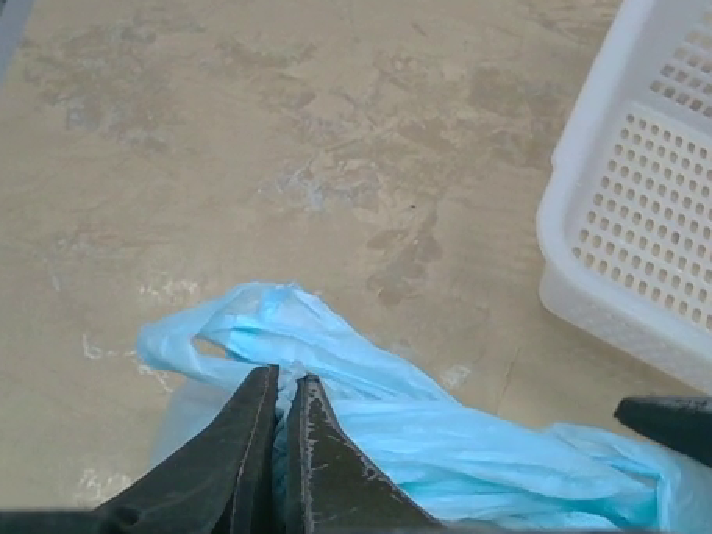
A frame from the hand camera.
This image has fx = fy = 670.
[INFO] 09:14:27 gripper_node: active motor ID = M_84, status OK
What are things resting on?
They are on a tan, scuffed and stained flat surface.
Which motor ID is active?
M_84
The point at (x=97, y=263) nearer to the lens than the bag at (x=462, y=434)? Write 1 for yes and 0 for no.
0
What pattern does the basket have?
It has rows of small holes.
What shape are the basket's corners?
Rounded
